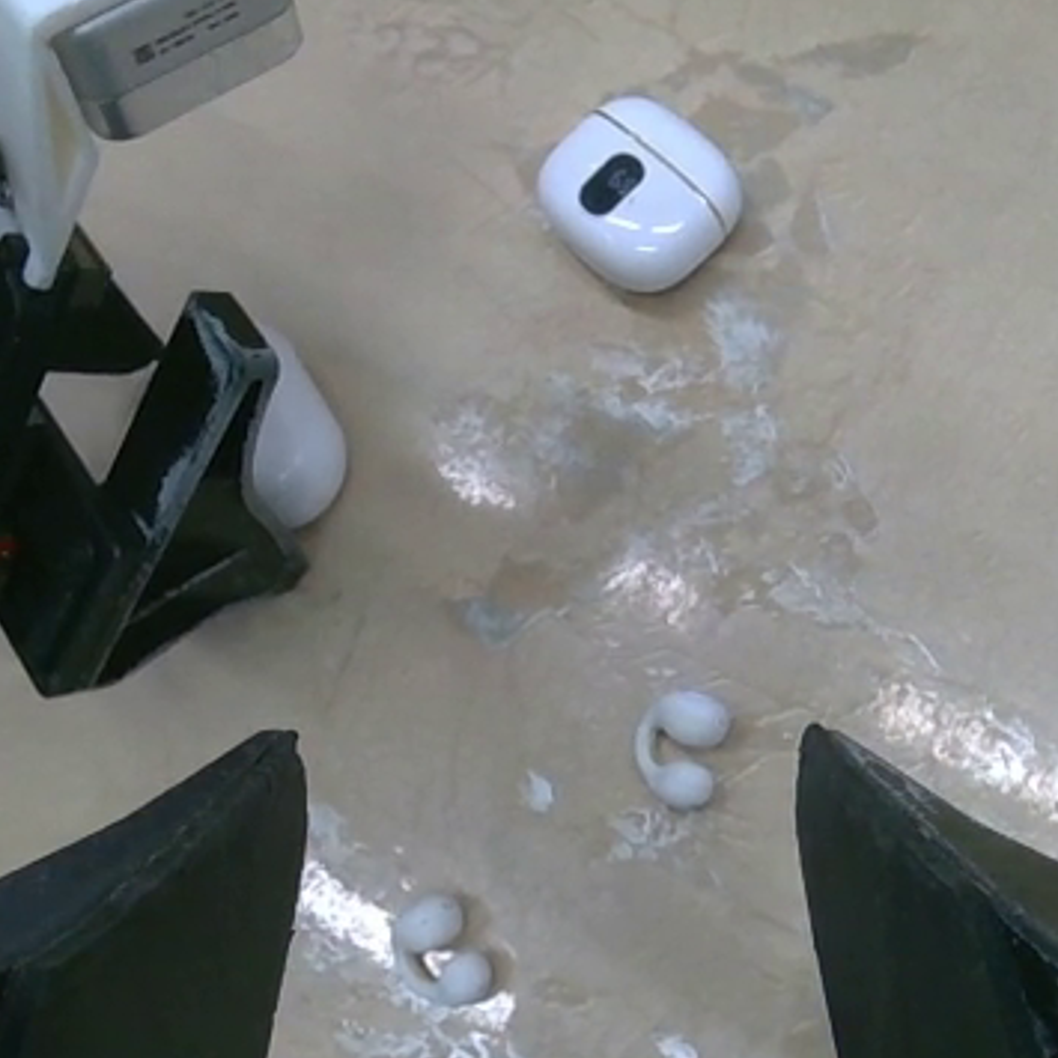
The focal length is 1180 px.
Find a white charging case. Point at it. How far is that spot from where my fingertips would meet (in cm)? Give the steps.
Where the fingertips would meet: at (545, 755), depth ≈ 14.9 cm
White charging case: at (642, 195), depth ≈ 30.4 cm
Ahead = object depth - fingertip depth = 30.4 - 14.9 = 15.5 cm
Right of the fingertips ≈ 2.4 cm
Down from the fingertips ≈ -12.7 cm
Distance = √(ahead² + right² + down²) = √(15.5² + 2.4² + (-12.7)²) = 20.2 cm
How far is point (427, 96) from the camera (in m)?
0.362
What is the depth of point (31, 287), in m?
0.213
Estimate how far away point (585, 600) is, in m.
0.305
